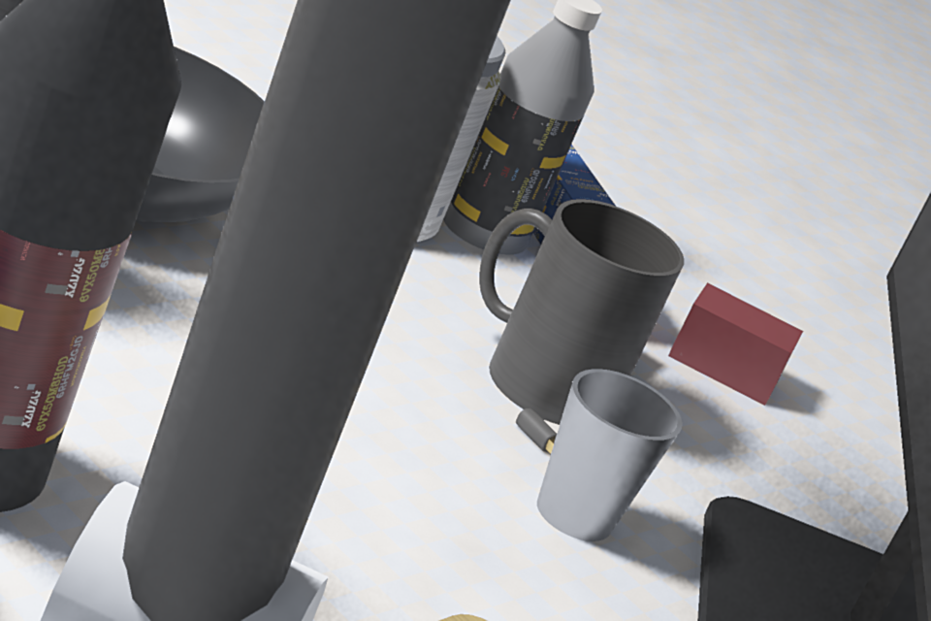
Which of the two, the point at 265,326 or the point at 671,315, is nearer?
the point at 265,326

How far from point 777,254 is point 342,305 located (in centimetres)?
105.2

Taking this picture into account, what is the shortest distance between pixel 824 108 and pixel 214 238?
0.809m

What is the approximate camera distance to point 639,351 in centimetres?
140.3

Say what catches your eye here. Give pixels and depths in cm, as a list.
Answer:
- block (735, 343): 152.1 cm
- plug (536, 429): 137.0 cm

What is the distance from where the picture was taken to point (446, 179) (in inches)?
59.74

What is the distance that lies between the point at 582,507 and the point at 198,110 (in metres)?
0.415

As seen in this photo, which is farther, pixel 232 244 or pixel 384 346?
pixel 384 346

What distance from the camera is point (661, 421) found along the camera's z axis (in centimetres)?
130.6

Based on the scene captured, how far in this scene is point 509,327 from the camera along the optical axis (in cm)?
141.4

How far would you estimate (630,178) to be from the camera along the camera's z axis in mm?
1777

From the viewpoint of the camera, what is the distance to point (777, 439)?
1496 mm

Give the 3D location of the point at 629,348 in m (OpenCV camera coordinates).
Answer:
(0.100, 0.023, 1.390)

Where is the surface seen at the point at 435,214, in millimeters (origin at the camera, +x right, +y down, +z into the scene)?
(-20, -64, 1533)

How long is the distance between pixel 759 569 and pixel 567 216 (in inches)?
9.81

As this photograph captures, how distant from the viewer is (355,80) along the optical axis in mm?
688

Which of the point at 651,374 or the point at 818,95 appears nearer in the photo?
the point at 651,374

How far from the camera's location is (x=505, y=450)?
4.451ft
